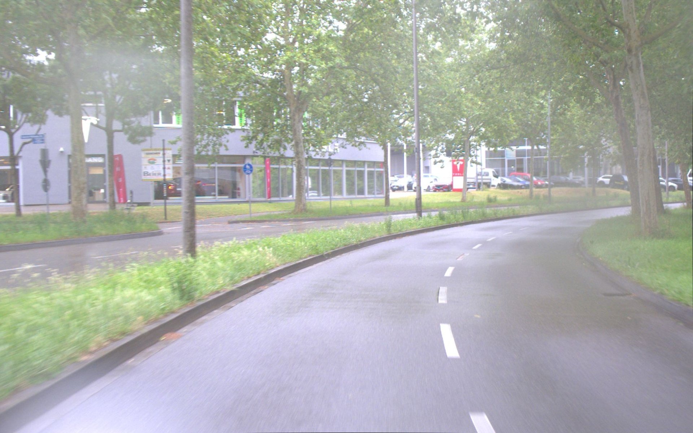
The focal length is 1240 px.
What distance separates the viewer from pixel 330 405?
924cm

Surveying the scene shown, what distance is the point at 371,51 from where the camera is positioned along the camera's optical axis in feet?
208

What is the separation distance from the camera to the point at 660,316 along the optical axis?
1661 cm

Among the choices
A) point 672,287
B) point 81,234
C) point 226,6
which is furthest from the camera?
point 226,6

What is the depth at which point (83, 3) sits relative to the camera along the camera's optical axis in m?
41.0

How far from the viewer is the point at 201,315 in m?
14.6

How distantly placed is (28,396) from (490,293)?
12.6 metres

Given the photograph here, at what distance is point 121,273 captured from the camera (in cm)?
1750

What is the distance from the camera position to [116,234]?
3781 centimetres

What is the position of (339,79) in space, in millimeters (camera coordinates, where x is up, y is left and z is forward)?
(6980, 247, 65478)

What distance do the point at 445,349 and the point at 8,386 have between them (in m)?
5.46

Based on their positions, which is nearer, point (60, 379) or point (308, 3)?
point (60, 379)

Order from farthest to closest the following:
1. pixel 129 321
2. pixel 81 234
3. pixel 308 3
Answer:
pixel 308 3
pixel 81 234
pixel 129 321

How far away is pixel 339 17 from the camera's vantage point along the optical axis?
69.5 meters

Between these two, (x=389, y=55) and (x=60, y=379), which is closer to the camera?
(x=60, y=379)

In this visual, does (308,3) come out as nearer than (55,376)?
No

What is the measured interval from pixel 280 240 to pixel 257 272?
6.84 metres

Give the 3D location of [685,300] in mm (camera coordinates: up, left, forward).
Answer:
(-1214, -4734, 17153)

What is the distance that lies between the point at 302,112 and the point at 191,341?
53191 mm

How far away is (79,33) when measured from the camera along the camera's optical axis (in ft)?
134

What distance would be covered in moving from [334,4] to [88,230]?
3453cm

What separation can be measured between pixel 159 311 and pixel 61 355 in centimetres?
336

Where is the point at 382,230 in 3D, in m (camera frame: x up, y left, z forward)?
(-0.59, -1.24, 40.63)
